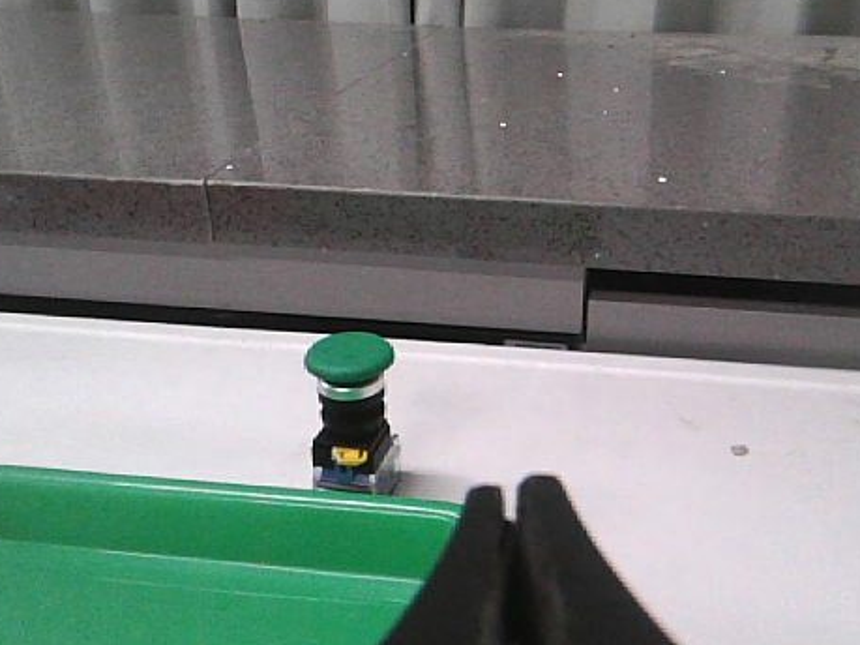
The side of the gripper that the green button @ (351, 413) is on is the left.
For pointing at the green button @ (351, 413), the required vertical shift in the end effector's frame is down.
